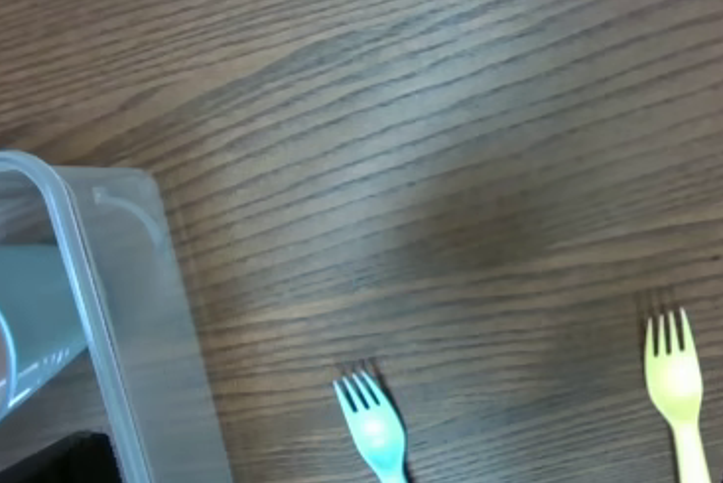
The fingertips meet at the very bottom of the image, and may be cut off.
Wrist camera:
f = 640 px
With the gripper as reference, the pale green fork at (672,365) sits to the right.
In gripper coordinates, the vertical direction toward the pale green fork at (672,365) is down.
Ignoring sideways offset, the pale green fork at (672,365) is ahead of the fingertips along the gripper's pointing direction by 18 cm.
